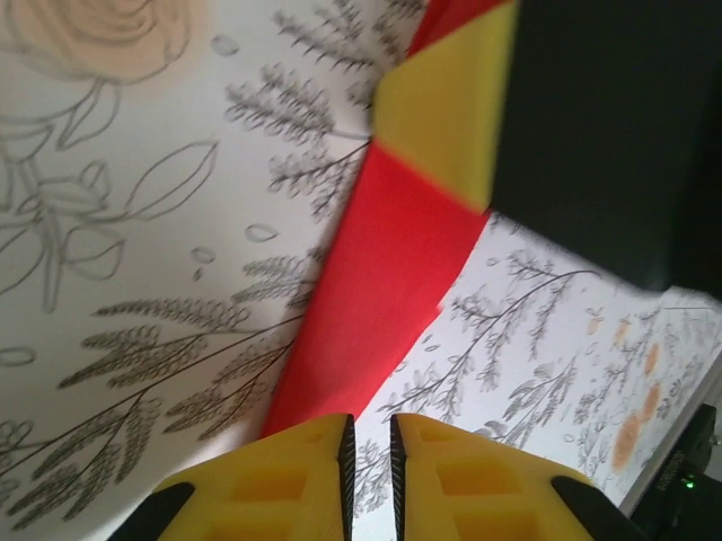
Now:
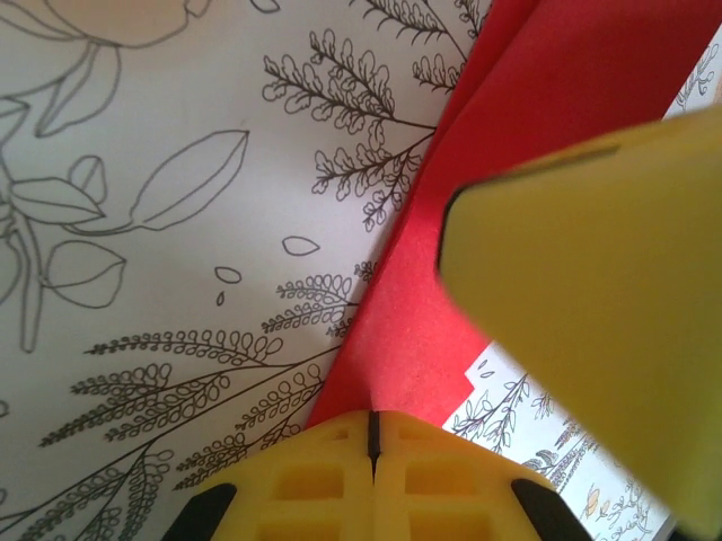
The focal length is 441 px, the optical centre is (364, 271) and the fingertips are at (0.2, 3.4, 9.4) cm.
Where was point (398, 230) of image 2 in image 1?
[343, 221]
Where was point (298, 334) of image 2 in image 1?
[261, 306]
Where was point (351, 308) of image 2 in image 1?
[306, 285]
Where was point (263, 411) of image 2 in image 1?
[235, 370]
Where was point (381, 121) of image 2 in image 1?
[323, 134]
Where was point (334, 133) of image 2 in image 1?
[284, 144]
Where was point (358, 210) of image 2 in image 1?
[307, 205]
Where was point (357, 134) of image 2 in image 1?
[302, 145]
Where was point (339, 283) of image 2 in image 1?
[294, 264]
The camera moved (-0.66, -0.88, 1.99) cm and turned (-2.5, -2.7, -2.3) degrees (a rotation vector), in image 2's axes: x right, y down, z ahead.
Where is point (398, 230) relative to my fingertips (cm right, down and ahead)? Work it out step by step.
Same point in image 1: (343, 221)
Lens distortion: small
Without the rotation = (343, 221) rotated by (2.5, 2.7, 2.3) degrees = (366, 201)
Disparity in x = 366 - 398 = -32 px
Pixels from centre = 366 - 364 = 2 px
Depth = (focal length × move right - pixels from centre × move ahead) / disparity = (441 × (-0.66) - 2 × 1.99) / (-32) = (-291.06 - 3.98) / (-32) = -295.04 / (-32) = 9.2 cm
Right of the camera = (x - centre x) × depth / focal length = (398 - 364) × 9.2 / 441 = 0.7 cm
Down from the camera = (y - centre y) × depth / focal length = (230 - 271) × 9.2 / 441 = -0.9 cm
From the fingertips = (right, down, depth) - fingertips = (0.7, -0.9, 9.2) - (0.2, 3.4, 9.4) = (0.5, -4.3, -0.2) cm
Between the fingers? no
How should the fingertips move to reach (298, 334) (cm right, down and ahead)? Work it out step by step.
Same point in image 1: (261, 306)
Lens distortion: small
Without the rotation = (261, 306) rotated by (2.5, 2.7, 2.3) degrees = (282, 283)
Disparity in y = 283 - 334 = -51 px
Pixels from centre = 283 - 271 = 12 px
Depth = (focal length × move down - pixels from centre × move ahead) / disparity = (441 × (-0.88) - 12 × 1.99) / (-51) = (-388.08 - 23.88) / (-51) = -411.96 / (-51) = 8.1 cm
Right of the camera = (x - centre x) × depth / focal length = (298 - 364) × 8.1 / 441 = -1.2 cm
Down from the camera = (y - centre y) × depth / focal length = (334 - 271) × 8.1 / 441 = 1.2 cm
From the fingertips = (right, down, depth) - fingertips = (-1.2, 1.2, 8.1) - (0.2, 3.4, 9.4) = (-1.4, -2.2, -1.3) cm
Between the fingers? no
